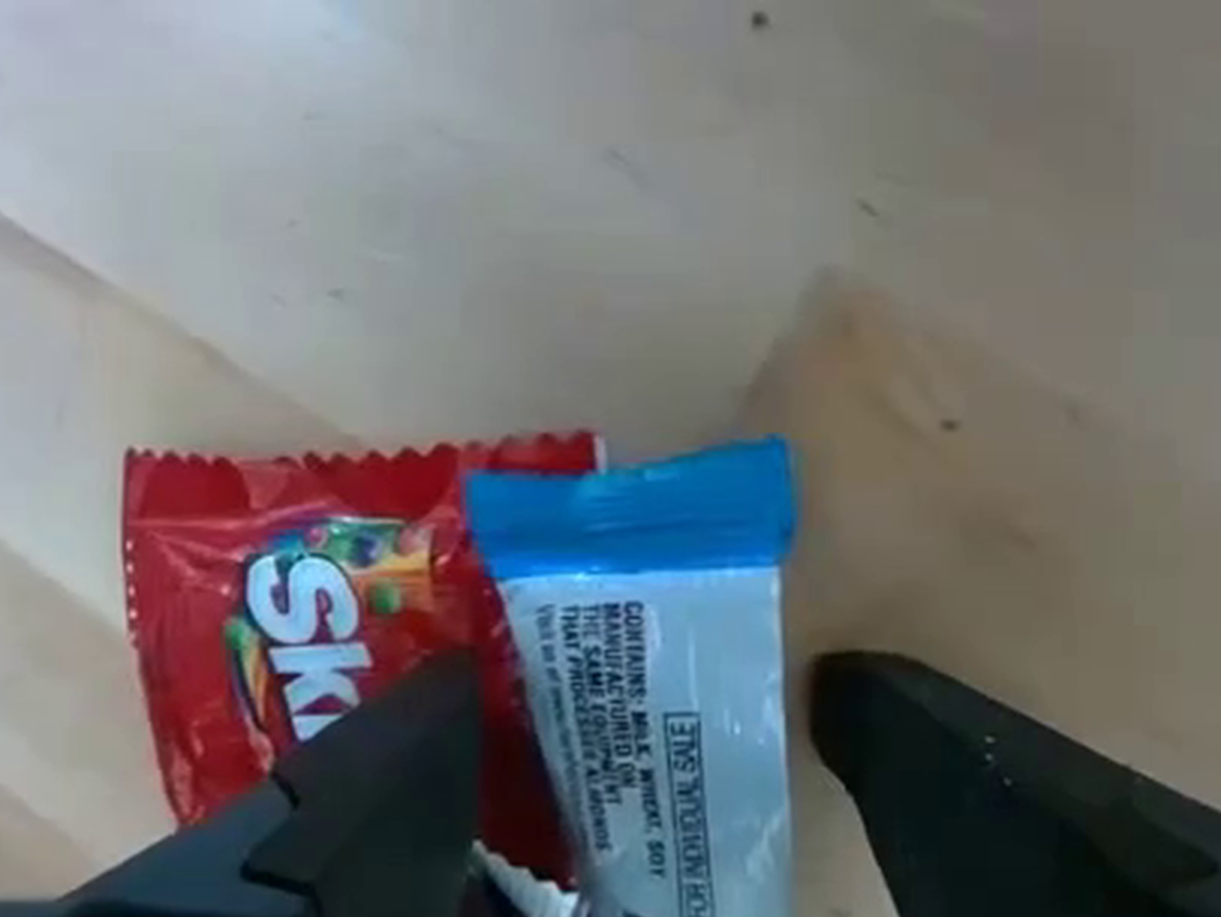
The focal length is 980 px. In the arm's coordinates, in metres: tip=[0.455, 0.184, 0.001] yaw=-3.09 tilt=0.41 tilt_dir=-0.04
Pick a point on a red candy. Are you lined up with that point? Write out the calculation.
Red candy: at (308, 581)
Where the gripper would land: (693, 699)
Offset right in the picture ≈ -0.046 m
Offset up in the picture ≈ 0.009 m
Picture right, in the arm's axes = (cos(yaw), sin(yaw)) = (cos(-3.09), sin(-3.09)) = (-0.999, -0.052)
Picture up, in the arm's axes = (-sin(yaw), cos(yaw)) = (0.052, -0.999)
Move = offset right · picture right + offset up · picture up = -0.046 · (-0.999, -0.052) + 0.009 · (0.052, -0.999) = (0.046, -0.007) m
Target = tip + move = (0.455, 0.184) + (0.046, -0.007) = (0.501, 0.177) m
Length of the move = √(0.046² + (-0.007)²) = 0.047 m
Lined up (within 0.02 m)? 0.047 ≥ 0.02, so no
